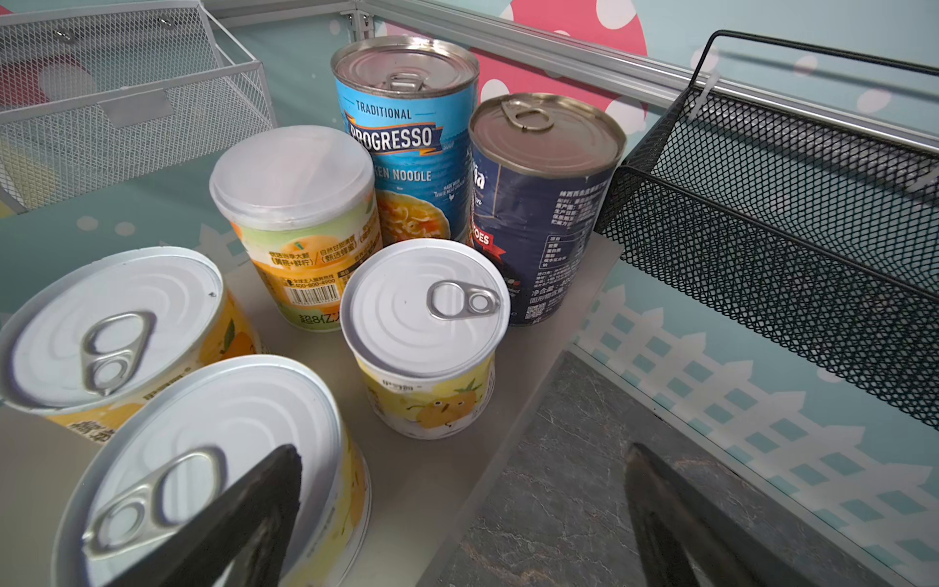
The tin at pixel (425, 302) width?
(a) 0.100 m
(b) 0.066 m
b
